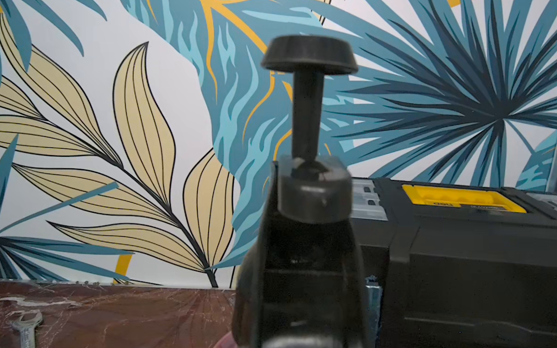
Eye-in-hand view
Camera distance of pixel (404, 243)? Maybe 26.3 cm.
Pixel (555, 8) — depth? The depth is 41.2 cm.
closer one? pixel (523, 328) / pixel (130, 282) Looks like pixel (523, 328).
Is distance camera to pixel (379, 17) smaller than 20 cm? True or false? False.
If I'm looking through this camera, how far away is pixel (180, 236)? Roughly 52.0 cm from the viewpoint.
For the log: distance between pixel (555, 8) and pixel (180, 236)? Around 63.1 cm.
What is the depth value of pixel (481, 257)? Maybe 25.0 cm.
